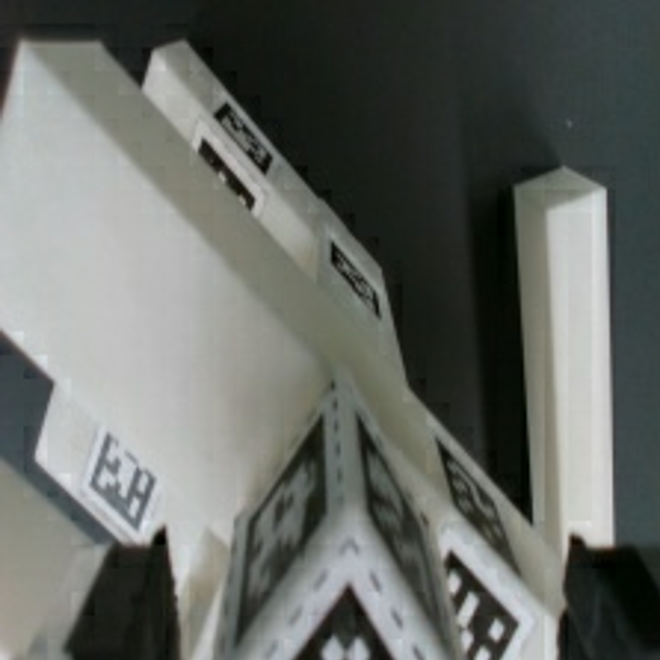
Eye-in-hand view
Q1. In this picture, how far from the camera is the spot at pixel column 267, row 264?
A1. approximately 0.104 meters

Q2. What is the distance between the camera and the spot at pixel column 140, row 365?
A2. approximately 0.093 meters

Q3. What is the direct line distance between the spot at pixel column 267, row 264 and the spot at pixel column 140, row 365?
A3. approximately 0.029 meters

